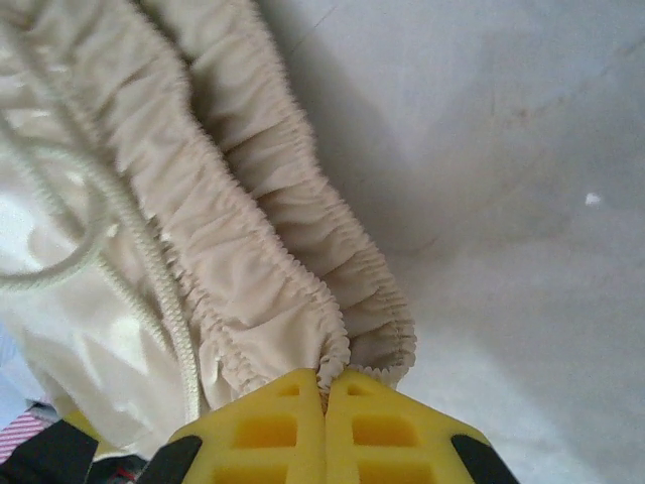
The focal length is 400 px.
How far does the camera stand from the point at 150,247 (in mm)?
119

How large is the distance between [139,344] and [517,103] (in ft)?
0.49

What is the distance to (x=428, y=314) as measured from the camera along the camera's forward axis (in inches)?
4.67

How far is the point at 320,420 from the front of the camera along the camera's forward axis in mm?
67

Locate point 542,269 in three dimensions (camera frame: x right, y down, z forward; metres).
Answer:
(0.054, 0.006, 0.094)

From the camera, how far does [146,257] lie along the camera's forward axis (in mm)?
120

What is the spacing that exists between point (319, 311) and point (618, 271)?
0.220 feet

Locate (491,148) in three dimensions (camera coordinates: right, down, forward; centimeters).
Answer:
(3.8, -2.0, 8.5)

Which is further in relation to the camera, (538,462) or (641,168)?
(538,462)

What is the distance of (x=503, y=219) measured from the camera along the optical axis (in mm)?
92

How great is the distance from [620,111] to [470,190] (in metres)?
0.03

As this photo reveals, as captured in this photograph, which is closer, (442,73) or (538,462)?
(442,73)

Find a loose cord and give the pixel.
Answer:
(149, 248)

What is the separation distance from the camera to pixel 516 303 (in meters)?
0.10

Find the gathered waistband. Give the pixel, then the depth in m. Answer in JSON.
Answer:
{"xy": [272, 252], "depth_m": 0.101}

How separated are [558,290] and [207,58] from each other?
105 mm

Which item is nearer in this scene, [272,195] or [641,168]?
[641,168]

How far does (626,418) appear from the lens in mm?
105

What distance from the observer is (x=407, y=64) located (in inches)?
3.30
